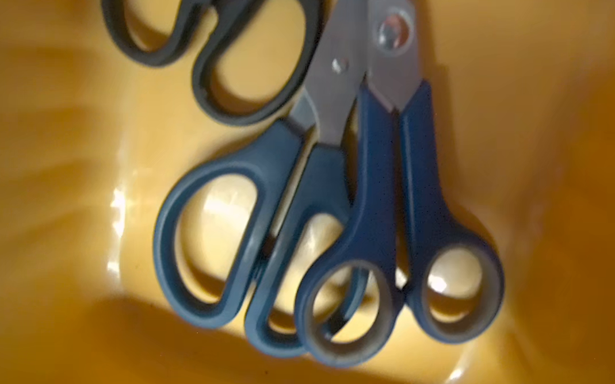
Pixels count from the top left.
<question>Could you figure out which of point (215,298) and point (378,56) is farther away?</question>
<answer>I'd go with point (215,298).</answer>
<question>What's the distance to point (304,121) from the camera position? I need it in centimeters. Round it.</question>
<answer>About 12 cm from the camera.</answer>
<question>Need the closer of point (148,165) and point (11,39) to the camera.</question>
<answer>Looks like point (11,39).</answer>
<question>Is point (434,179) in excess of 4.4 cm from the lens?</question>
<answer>yes</answer>
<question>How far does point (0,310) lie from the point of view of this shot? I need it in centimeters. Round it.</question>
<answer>Its depth is about 11 cm.</answer>
